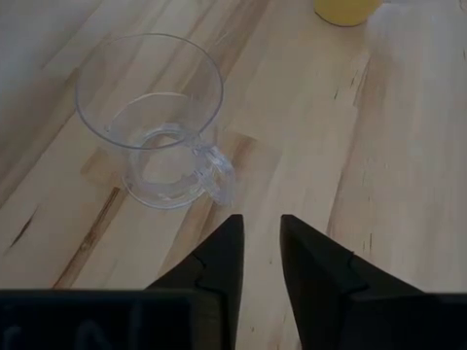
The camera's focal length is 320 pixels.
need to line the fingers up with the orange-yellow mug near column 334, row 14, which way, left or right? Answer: It's right for the orange-yellow mug near column 334, row 14.
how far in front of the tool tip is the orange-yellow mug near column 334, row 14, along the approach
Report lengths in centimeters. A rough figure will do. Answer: It's 24 centimeters.
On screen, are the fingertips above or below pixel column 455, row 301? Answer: The fingertips appear above pixel column 455, row 301 in the photo.
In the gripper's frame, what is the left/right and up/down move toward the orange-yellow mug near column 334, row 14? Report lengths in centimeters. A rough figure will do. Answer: You'd move 8 centimeters to the right and 10 centimeters up.
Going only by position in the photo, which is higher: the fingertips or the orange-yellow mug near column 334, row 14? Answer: The orange-yellow mug near column 334, row 14 is higher in the photo.
